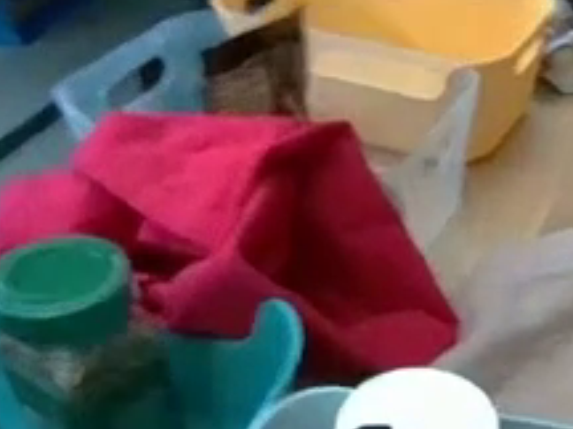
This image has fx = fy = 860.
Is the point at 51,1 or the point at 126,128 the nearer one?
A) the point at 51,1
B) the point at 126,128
B
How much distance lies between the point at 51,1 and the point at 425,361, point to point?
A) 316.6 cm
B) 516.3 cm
A
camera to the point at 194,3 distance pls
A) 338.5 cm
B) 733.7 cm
A
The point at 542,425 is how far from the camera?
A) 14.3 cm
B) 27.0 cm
B
